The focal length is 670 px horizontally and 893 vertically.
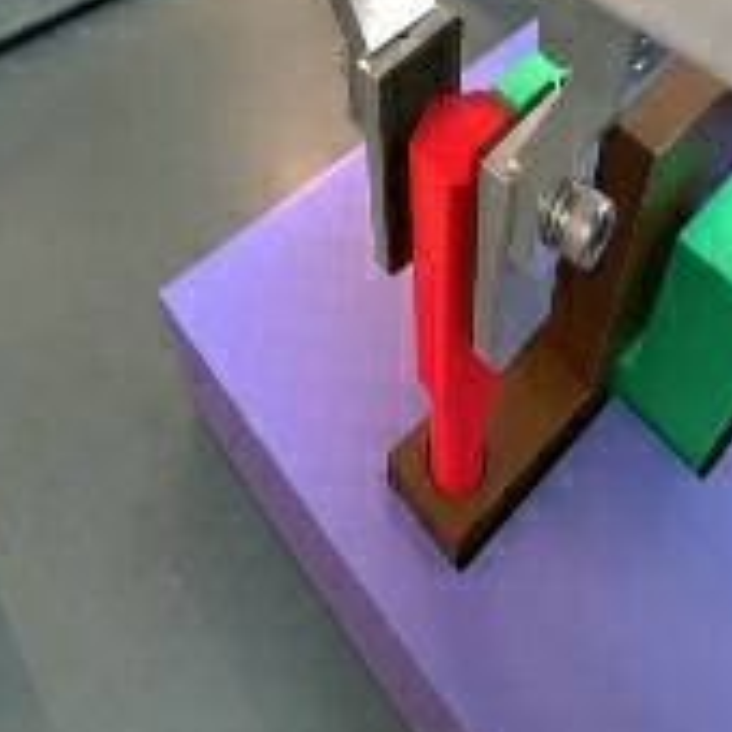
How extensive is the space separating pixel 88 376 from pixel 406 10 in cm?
21.8

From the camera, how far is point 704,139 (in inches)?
6.72

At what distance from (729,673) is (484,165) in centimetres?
13.3

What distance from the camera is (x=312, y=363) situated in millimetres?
231

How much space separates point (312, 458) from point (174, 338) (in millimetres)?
75

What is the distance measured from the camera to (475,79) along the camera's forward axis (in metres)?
0.299

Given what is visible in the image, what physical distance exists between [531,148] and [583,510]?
114 mm

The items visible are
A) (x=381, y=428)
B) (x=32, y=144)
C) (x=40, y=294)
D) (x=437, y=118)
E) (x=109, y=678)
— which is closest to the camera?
(x=437, y=118)

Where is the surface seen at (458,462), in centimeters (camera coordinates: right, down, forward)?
(2.6, 2.1, 18.7)

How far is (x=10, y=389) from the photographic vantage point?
11.79 inches

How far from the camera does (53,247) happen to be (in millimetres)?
339

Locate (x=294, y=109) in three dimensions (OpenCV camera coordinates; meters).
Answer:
(-0.039, -0.107, 0.385)

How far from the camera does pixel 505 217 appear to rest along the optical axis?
120 millimetres

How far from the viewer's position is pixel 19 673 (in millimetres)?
240

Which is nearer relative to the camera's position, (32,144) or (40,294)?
(40,294)

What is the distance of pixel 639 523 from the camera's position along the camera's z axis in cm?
19.8

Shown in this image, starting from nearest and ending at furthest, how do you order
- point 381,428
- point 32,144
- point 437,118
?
point 437,118, point 381,428, point 32,144

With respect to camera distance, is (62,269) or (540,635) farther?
(62,269)

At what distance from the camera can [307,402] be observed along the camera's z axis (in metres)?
0.224

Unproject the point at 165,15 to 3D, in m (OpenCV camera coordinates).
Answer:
(-0.122, -0.161, 0.431)

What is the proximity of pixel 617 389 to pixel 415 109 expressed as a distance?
4.62 inches

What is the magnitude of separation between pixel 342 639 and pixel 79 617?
0.096m
